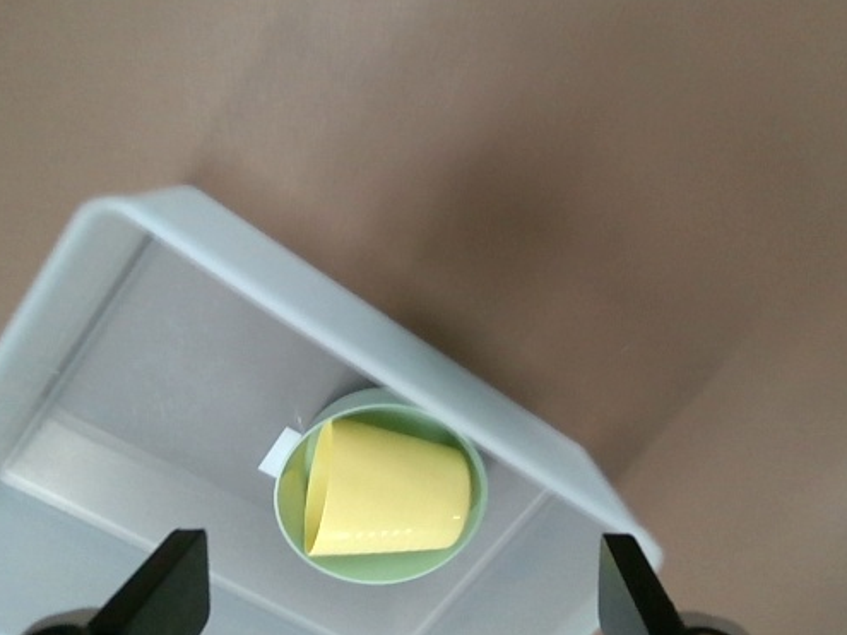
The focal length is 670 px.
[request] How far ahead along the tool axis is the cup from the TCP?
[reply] 6.9 inches
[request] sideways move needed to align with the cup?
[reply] Left: 1.0 inches
